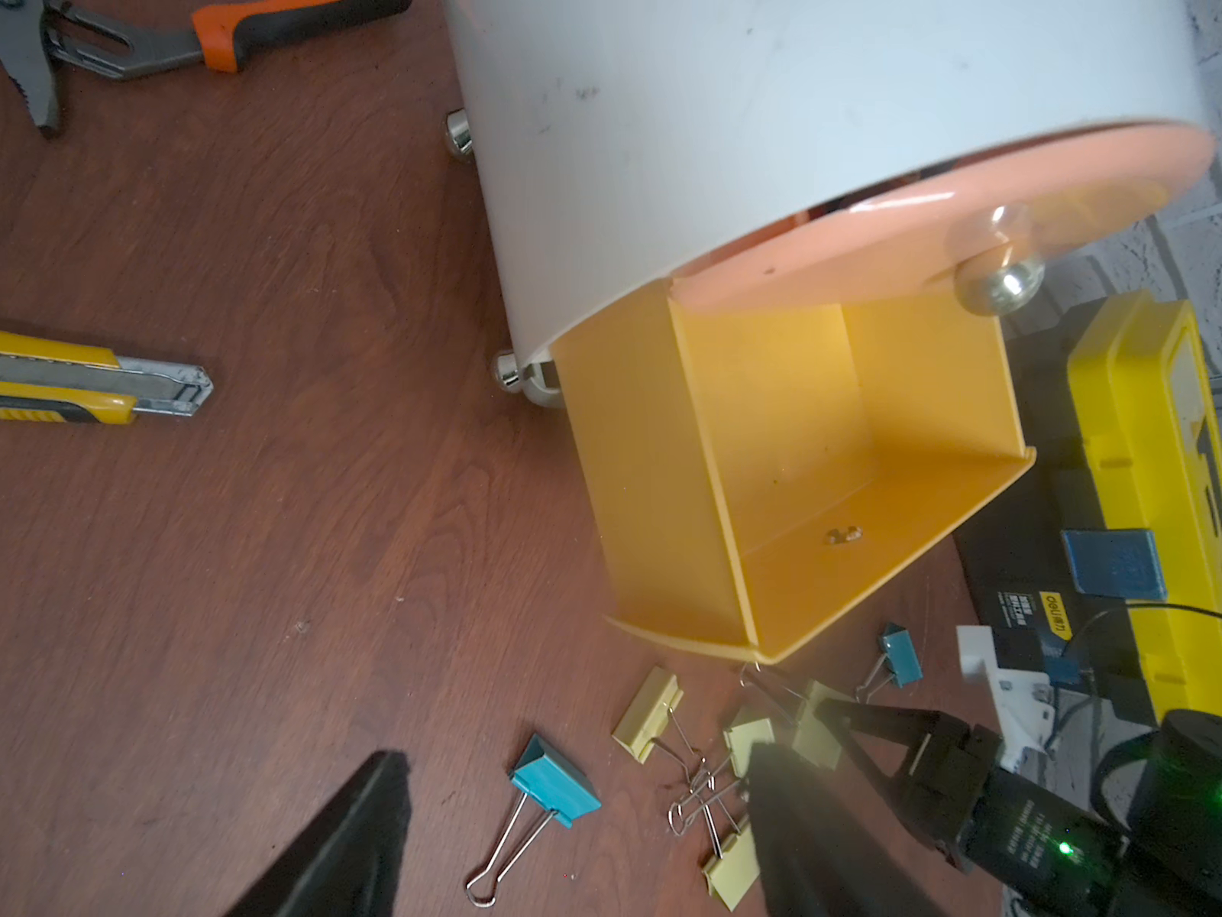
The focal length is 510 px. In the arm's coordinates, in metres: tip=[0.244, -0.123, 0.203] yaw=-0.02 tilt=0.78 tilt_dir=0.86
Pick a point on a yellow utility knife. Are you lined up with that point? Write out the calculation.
Yellow utility knife: at (21, 380)
Where the gripper would land, going straight down: (377, 612)
Offset right in the picture ≈ -0.130 m
Offset up in the picture ≈ 0.090 m
Picture right, in the arm's axes = (cos(yaw), sin(yaw)) = (cos(-0.02), sin(-0.02)) = (1.000, -0.020)
Picture up, in the arm's axes = (-sin(yaw), cos(yaw)) = (0.020, 1.000)
Move = offset right · picture right + offset up · picture up = -0.130 · (1.000, -0.020) + 0.090 · (0.020, 1.000) = (-0.128, 0.093) m
New position = tip + move = (0.244, -0.123) + (-0.128, 0.093) = (0.116, -0.030) m
Distance to move = √((-0.128)² + 0.093²) = 0.158 m
Lined up (within 0.02 m)? 0.158 ≥ 0.02, so no
